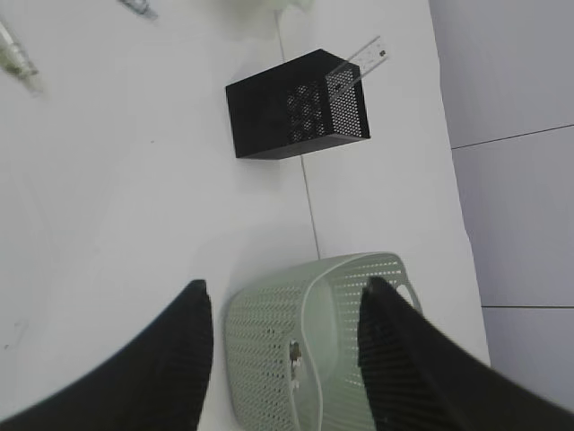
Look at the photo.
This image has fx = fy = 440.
true distance pixel (x=405, y=126) to pixel (x=478, y=303) ... 433 millimetres
camera depth of pixel (x=230, y=284) ... 390 millimetres
d(pixel (x=81, y=44), pixel (x=12, y=78)) ... 60 millimetres
pixel (x=81, y=44) observed depth ... 313 millimetres
